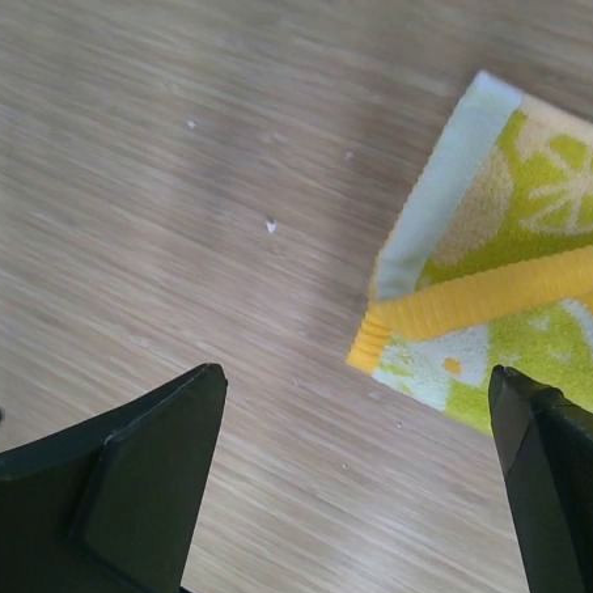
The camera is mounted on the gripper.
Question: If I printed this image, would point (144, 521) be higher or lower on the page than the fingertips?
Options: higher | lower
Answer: lower

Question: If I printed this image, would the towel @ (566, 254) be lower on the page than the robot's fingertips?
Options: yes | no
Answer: no

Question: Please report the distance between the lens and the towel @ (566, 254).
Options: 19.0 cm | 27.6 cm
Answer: 19.0 cm

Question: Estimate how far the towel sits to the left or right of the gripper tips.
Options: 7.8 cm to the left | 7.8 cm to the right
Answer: 7.8 cm to the right

